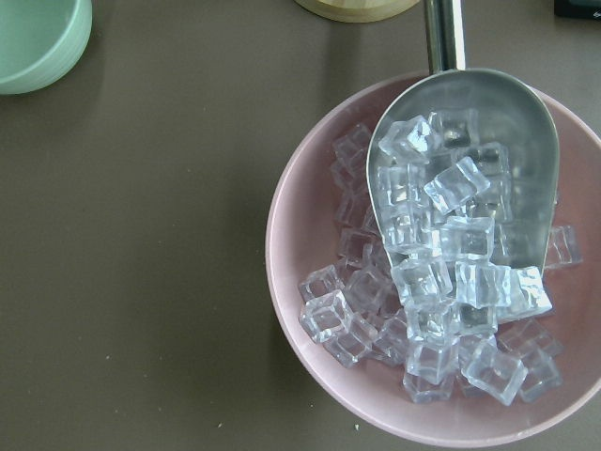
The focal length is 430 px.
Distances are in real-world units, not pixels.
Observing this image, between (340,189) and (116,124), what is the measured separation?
0.190 meters

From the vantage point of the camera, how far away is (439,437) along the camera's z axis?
21.9cm

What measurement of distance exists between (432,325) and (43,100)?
0.344m

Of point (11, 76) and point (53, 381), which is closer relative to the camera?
point (11, 76)

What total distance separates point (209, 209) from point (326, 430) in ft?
0.607

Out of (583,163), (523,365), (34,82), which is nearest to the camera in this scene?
(523,365)

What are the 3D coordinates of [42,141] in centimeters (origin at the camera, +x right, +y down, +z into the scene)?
(-20.9, -6.7, 35.0)

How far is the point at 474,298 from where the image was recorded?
229 millimetres

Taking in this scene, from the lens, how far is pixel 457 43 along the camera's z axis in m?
0.220

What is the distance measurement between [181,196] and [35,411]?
0.193 m

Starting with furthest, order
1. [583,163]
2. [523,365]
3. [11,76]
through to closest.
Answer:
[11,76]
[583,163]
[523,365]

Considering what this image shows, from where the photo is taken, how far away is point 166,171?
0.343m

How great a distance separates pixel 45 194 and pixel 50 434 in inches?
7.13

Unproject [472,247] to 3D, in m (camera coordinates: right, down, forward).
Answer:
(0.091, 0.012, 0.230)

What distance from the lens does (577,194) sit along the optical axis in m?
0.262

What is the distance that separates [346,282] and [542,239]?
114 mm

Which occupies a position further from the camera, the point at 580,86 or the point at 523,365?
the point at 580,86

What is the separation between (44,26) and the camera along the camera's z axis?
35.4 centimetres

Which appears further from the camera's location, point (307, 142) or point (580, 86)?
point (580, 86)

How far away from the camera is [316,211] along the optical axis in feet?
0.977

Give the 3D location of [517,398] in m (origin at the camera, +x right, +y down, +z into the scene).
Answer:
(0.119, 0.096, 0.239)

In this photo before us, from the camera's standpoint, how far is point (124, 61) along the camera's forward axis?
0.356m

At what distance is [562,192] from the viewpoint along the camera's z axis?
10.67 inches
